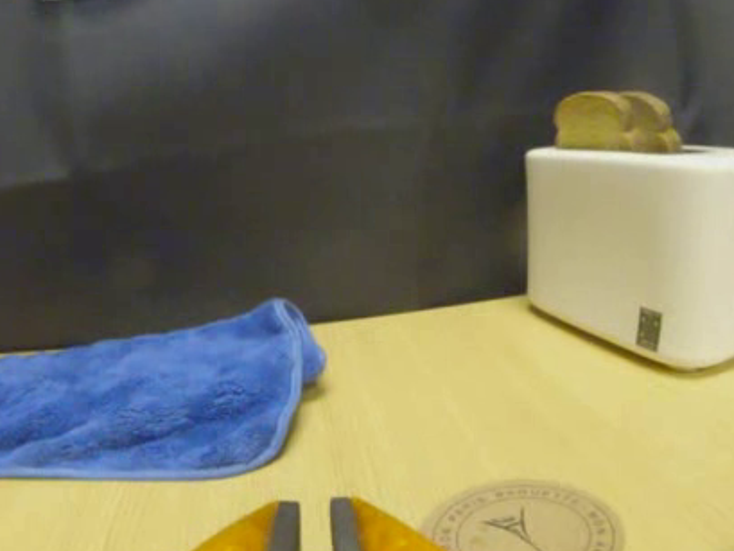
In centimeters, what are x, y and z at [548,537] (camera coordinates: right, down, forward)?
(9.2, 14.5, 24.2)

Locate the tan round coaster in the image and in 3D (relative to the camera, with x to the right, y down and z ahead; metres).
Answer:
(523, 539), at (0.079, 0.146, 0.244)

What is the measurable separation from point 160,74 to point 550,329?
455 millimetres

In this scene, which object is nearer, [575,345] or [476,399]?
[476,399]

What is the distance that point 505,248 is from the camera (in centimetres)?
58.2

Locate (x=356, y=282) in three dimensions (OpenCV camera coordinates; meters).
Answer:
(-0.010, 0.008, 0.564)

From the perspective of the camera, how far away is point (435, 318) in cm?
56.9

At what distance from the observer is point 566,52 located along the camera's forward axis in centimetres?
53.9

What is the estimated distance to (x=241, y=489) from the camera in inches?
12.20

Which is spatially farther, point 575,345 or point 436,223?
point 436,223

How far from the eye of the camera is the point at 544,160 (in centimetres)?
49.6

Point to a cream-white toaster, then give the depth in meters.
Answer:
[655,246], 0.382 meters

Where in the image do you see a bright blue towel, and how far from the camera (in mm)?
[87,415], 345 mm

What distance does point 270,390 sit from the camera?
0.377 metres

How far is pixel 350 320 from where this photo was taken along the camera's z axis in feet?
1.893

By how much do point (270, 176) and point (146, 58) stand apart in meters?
0.176

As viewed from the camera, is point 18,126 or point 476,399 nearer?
point 476,399

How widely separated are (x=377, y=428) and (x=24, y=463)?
9.61 inches

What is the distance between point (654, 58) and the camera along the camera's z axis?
1.860ft

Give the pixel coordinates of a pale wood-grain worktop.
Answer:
(18, 548)

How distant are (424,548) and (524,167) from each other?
0.509 meters
